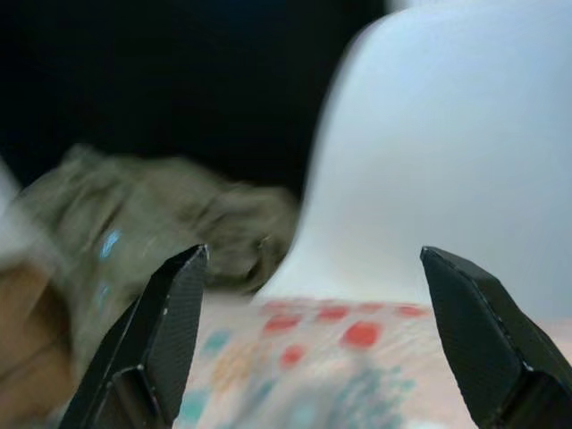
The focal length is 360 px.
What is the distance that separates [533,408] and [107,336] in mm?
86

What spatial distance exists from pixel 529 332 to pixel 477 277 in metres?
0.017

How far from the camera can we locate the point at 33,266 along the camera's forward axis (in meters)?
0.753

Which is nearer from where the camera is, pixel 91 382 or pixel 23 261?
pixel 91 382

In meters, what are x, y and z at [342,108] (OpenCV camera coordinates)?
(0.071, -0.127, 0.458)

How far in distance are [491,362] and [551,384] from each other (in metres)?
0.012

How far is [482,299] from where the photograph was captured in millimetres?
81

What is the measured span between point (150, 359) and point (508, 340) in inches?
2.78

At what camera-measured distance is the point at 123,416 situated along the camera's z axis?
0.069 metres

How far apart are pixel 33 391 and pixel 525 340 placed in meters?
1.002

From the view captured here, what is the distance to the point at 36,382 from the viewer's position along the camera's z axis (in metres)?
0.793

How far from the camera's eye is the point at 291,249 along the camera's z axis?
20.42 inches

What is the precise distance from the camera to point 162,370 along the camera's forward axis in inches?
3.02

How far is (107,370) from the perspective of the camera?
6.8cm

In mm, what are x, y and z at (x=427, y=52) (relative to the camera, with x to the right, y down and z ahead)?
(158, -176, 406)

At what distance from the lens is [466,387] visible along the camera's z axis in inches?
3.49

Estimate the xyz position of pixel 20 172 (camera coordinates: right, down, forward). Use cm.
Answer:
(-60.5, -8.6, 83.0)

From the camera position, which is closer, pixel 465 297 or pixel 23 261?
pixel 465 297

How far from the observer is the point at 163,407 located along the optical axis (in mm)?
77

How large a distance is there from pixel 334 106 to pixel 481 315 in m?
0.413
